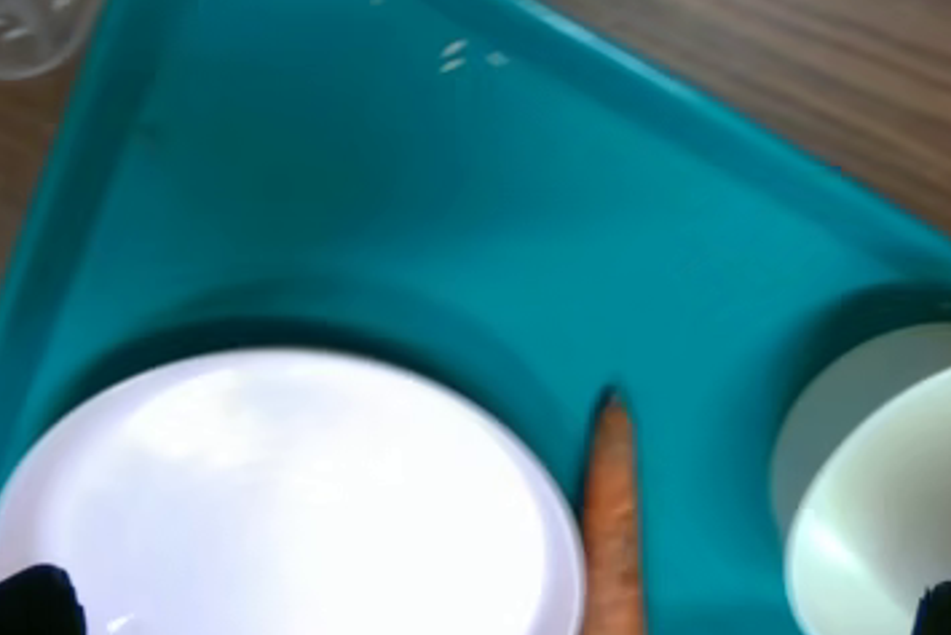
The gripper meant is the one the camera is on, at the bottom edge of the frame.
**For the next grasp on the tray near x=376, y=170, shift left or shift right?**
Left

